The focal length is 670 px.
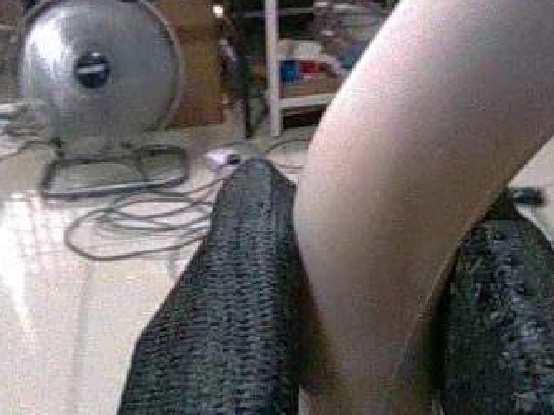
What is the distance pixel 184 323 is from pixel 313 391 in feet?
0.088

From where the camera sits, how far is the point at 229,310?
6.5cm

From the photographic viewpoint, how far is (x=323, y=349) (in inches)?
3.16

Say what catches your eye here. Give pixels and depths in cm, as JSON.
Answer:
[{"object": "dustpan handle", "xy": [498, 70], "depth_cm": 6.4}]

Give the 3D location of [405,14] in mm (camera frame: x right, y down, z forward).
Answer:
(14, -20, 69)

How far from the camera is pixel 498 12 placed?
62mm

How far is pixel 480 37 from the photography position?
0.063m

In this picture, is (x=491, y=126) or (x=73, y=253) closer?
(x=491, y=126)

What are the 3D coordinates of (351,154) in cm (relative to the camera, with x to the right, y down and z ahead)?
(0.8, -0.6, 7.1)

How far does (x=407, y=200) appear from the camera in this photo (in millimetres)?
69

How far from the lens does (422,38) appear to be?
2.62 inches

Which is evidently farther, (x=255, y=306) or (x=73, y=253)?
(x=73, y=253)

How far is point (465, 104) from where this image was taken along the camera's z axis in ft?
0.213

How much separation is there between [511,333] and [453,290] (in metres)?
0.011

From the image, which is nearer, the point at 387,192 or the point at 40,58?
the point at 387,192

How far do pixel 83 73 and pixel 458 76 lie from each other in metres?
1.550

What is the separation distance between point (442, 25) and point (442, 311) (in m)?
0.032

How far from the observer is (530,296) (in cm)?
6.7
